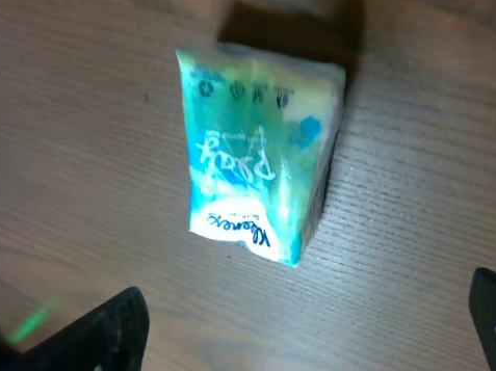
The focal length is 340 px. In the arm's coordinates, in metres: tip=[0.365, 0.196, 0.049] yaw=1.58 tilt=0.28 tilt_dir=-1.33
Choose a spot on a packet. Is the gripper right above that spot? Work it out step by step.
Packet: pixel (262, 96)
Spot straight below the gripper: (335, 201)
Offset right in the image ≈ -0.019 m
Offset up in the image ≈ 0.051 m
Image right, in the arm's axes = (cos(yaw), sin(yaw)) = (cos(1.58), sin(1.58)) = (-0.009, 1.000)
Image up, in the arm's axes = (-sin(yaw), cos(yaw)) = (-1.000, -0.009)
Move = offset right × image right + offset up × image up = -0.019 × (-0.009, 1.000) + 0.051 × (-1.000, -0.009) = (-0.051, -0.019) m
Target = tip + move = (0.365, 0.196) + (-0.051, -0.019) = (0.314, 0.177) m
Distance to move = √((-0.051)² + (-0.019)²) = 0.054 m
Lined up (within 0.02 m)? 0.054 ≥ 0.02, so no
